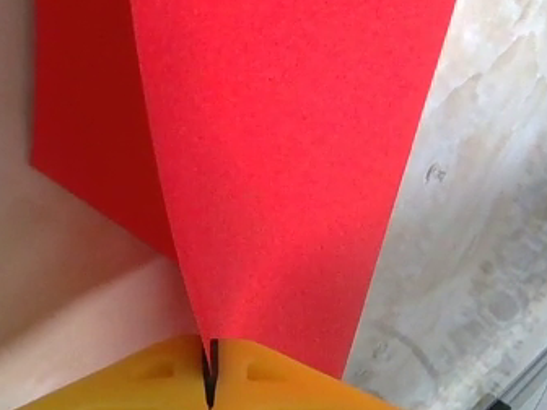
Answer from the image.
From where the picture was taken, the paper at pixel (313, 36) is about 11.3 centimetres away.
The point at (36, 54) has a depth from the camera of 7.4 centimetres.
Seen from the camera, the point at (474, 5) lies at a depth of 16.2 centimetres.
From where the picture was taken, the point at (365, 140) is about 14.7 centimetres away.
